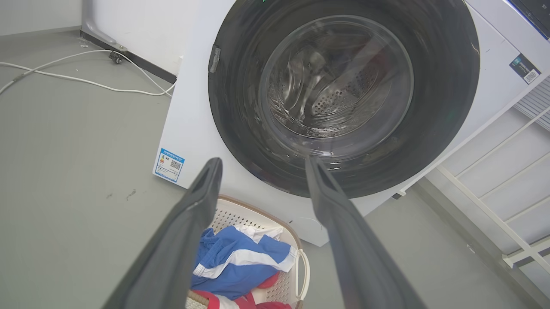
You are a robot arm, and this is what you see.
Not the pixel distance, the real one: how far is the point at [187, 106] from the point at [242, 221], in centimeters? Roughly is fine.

34cm

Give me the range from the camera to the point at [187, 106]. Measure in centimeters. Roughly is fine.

48cm

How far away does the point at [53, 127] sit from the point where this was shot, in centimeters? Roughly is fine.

61cm

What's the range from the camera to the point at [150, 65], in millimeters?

1038mm

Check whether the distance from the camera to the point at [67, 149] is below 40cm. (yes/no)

no

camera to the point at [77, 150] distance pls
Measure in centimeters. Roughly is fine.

60cm

